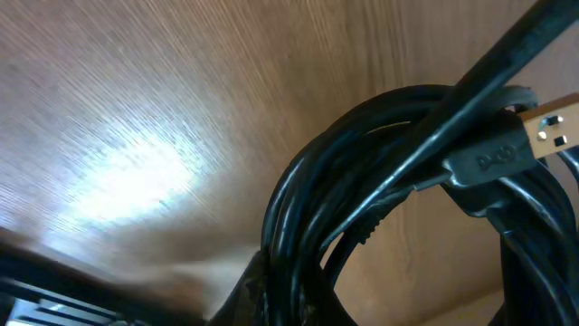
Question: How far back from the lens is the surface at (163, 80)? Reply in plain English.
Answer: It's roughly 18.6 cm from the lens.

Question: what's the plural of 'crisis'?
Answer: Crises

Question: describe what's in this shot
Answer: A coiled black cable with a USB plug sits on a brown wood-grain surface, with a bright glare spot on the left and a blurry dark object at the bottom left.

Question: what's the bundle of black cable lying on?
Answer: It's lying on a brown wood-grain surface.

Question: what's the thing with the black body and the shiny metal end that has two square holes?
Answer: It's a USB plug.

